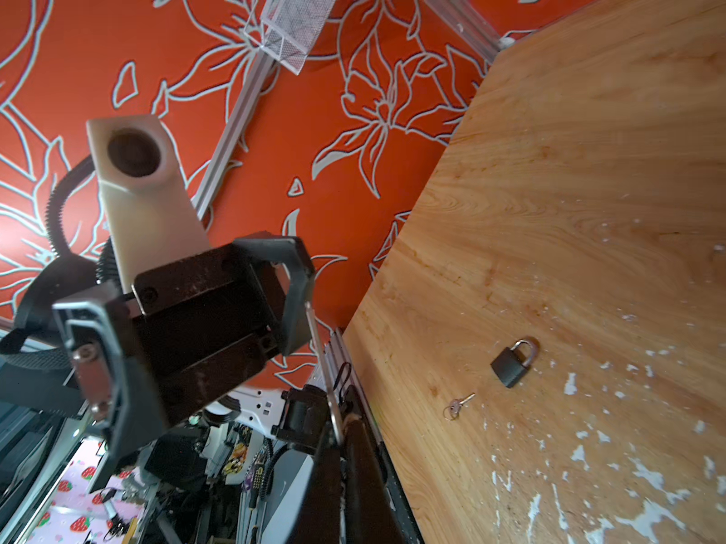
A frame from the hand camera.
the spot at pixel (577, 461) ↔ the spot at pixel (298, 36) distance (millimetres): 669
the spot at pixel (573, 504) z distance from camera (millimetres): 263
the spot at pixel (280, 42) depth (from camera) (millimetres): 546
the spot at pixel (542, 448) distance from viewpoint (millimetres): 298
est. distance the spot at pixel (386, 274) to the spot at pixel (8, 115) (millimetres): 784
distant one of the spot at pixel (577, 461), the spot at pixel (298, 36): spot at pixel (298, 36)
